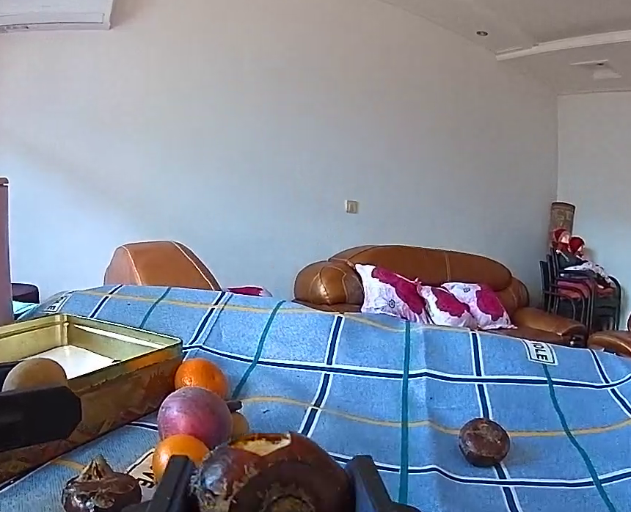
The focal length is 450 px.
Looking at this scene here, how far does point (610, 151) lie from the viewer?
3745 millimetres

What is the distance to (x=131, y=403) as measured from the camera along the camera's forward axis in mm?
325

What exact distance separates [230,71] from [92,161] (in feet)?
3.391

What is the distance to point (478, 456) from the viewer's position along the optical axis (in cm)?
29.4

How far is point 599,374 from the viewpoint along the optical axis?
418 mm

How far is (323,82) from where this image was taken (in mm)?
3029

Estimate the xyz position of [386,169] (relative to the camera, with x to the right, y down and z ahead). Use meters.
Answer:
(0.528, -0.658, 3.305)

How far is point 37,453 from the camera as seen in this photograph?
9.17 inches

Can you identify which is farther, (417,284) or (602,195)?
(602,195)

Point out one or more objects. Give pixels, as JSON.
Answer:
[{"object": "dark brown water chestnut", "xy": [271, 508]}]

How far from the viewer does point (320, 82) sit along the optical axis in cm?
301.7

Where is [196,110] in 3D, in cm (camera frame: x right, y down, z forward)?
(-70.8, -93.3, 265.1)

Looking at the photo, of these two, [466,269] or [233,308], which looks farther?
[466,269]

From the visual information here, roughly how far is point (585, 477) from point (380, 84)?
3.337 m

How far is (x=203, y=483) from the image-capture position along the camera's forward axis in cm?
9.3

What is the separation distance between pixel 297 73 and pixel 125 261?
1933 millimetres

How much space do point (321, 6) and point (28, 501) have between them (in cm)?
343.1

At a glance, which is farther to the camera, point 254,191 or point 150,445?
point 254,191
